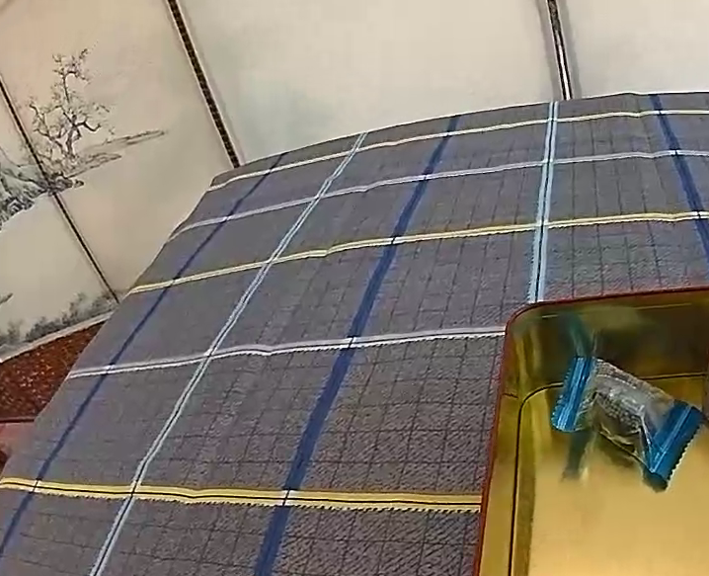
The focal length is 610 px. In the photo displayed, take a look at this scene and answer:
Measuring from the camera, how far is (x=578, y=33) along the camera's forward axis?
0.686 meters

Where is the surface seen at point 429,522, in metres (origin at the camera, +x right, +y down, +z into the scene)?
(0.028, 0.092, 0.225)

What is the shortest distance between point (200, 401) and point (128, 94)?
76.5cm

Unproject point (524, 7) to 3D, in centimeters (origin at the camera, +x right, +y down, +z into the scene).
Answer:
(18.9, -36.2, 68.9)

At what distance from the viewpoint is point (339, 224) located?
1.604ft

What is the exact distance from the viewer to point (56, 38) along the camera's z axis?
2.998 ft

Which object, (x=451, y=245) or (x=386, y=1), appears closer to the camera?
(x=451, y=245)

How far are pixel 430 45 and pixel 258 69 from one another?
246 mm

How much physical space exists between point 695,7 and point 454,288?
1.834 ft

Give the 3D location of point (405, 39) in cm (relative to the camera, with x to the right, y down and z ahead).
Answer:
(5.1, -33.1, 75.8)

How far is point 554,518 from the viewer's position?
205mm

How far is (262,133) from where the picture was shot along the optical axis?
0.896m

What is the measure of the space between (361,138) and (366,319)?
366mm

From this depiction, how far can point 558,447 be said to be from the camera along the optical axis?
0.230 meters

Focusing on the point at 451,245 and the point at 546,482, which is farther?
the point at 451,245

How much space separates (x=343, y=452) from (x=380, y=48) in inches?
25.19

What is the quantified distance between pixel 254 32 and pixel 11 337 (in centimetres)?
107.3

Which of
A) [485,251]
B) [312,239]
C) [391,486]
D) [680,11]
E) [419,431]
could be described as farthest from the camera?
[680,11]

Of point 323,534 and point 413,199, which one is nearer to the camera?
point 323,534

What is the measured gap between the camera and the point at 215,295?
464 mm

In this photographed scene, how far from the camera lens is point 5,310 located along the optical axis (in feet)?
4.501

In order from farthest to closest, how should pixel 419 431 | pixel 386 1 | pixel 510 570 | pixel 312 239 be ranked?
pixel 386 1
pixel 312 239
pixel 419 431
pixel 510 570

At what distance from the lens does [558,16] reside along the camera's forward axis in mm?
681
